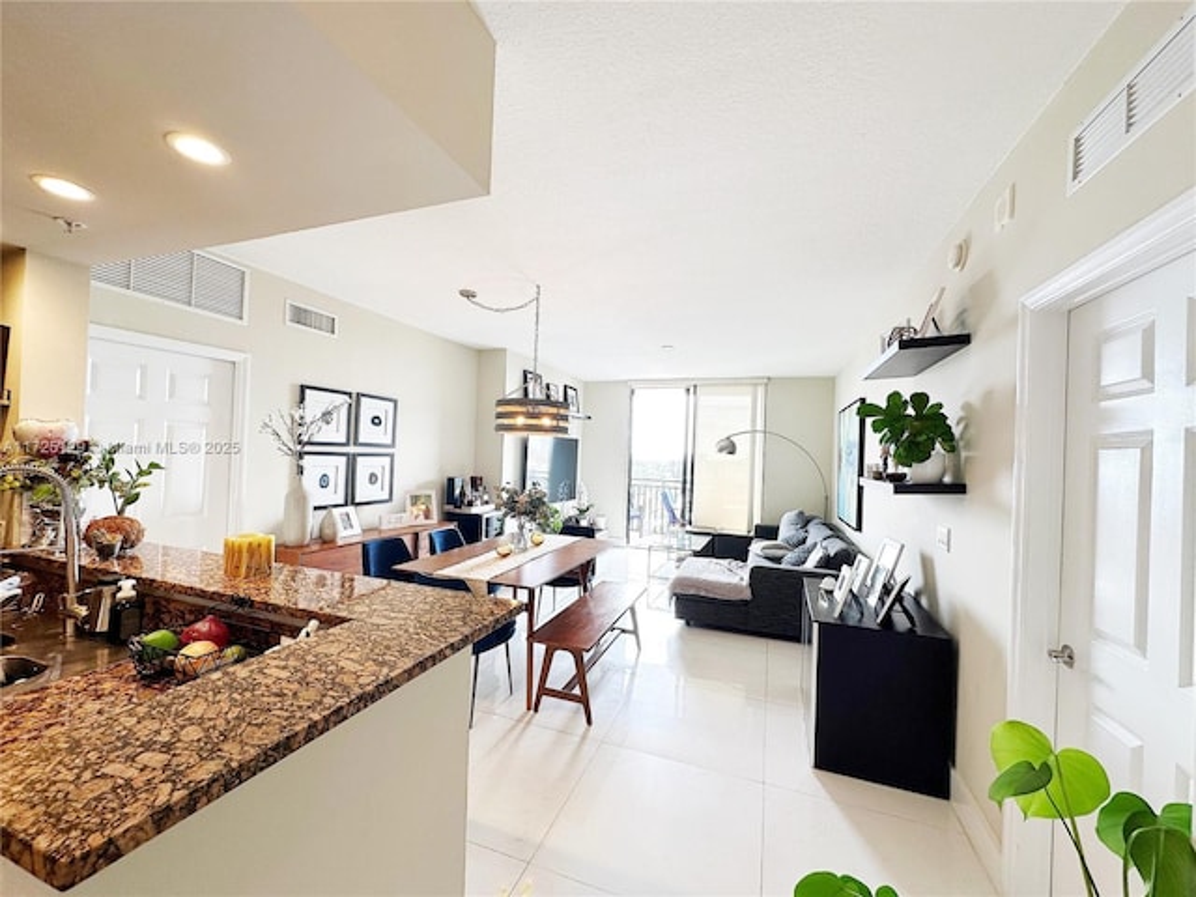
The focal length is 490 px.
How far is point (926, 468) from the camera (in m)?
2.24
